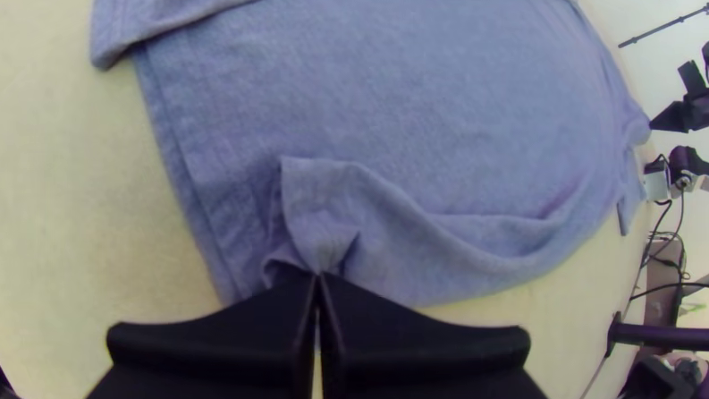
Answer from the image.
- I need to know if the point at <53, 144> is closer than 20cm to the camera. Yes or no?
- Yes
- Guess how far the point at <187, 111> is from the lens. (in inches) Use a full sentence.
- The camera sees the point at <187, 111> at a depth of 4.7in.
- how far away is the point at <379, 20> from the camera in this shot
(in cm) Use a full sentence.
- Relative to the camera, the point at <379, 20> sits at a depth of 16.6cm.
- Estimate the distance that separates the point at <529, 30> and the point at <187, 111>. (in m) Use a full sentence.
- A straight line from the point at <529, 30> to the point at <187, 111> would be 0.317m long.
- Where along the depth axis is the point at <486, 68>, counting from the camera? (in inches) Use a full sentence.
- The camera is separated from the point at <486, 68> by 7.8in.
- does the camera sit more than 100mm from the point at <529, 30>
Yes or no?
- Yes
